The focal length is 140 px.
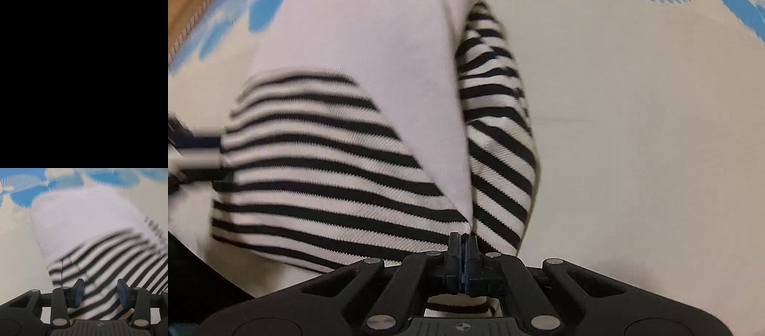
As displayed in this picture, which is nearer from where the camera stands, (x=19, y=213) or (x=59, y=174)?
(x=19, y=213)

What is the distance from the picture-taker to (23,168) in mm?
515

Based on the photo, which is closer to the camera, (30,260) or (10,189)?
(30,260)

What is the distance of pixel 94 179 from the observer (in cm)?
48.4

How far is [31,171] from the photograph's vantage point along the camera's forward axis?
19.56 inches

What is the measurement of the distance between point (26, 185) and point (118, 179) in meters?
0.361

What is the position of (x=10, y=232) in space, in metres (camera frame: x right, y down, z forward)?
(-0.177, -0.044, 0.295)

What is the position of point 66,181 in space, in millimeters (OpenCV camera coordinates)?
(-71, -255, 456)

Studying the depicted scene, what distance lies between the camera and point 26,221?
0.321 m

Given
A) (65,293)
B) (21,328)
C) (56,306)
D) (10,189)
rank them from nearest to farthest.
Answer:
1. (21,328)
2. (56,306)
3. (65,293)
4. (10,189)

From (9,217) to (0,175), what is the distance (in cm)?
33.9

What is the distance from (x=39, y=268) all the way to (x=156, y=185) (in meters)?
0.607

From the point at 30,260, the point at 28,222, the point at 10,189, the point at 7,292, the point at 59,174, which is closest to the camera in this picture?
the point at 7,292

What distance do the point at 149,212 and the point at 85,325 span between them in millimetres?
429

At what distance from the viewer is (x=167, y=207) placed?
0.435 metres

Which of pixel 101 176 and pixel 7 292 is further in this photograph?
pixel 101 176

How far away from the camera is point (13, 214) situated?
1.107ft

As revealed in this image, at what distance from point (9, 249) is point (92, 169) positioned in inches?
19.39

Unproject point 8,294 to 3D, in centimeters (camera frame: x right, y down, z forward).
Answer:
(-13.7, 7.5, 21.3)

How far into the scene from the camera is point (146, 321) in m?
0.058

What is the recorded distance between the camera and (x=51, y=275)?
23.2 cm

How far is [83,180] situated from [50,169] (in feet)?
0.577

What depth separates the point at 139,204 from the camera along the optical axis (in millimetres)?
414
